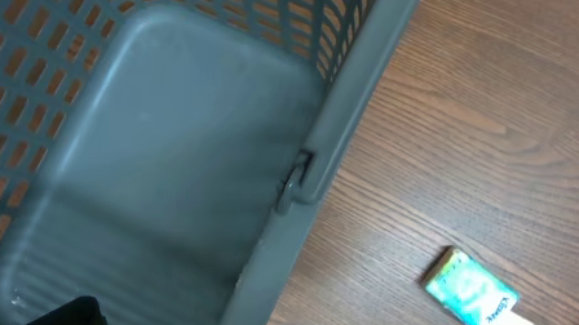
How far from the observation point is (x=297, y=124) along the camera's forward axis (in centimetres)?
42.6

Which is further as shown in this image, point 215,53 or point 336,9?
point 215,53

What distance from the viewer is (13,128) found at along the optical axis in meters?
0.38

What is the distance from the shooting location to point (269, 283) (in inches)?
6.28

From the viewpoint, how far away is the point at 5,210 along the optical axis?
1.320 ft

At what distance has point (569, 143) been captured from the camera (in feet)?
1.37

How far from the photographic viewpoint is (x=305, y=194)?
15.6cm

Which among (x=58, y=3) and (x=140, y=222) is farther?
(x=140, y=222)

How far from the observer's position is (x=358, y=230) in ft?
1.40

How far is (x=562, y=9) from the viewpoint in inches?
17.32

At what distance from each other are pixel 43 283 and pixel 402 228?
1.185 feet

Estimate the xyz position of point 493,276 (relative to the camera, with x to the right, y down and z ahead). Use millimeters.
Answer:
(193, 108, 381)

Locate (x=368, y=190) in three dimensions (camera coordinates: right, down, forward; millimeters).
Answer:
(83, 29, 431)

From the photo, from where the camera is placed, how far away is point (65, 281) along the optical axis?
42.2cm

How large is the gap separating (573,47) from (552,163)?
0.428 ft

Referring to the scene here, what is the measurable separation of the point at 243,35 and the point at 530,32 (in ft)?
1.01

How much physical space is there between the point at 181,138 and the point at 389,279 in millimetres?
254

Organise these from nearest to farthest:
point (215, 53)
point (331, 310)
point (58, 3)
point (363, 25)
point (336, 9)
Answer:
point (363, 25) → point (336, 9) → point (58, 3) → point (331, 310) → point (215, 53)

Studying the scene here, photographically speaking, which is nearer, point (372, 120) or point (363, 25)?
point (363, 25)

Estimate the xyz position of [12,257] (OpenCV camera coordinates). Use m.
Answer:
(-0.270, 0.093, 0.424)

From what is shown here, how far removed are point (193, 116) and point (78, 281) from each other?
0.649 ft

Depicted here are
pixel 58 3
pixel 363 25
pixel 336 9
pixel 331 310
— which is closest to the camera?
pixel 363 25

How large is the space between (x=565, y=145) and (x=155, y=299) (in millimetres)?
445
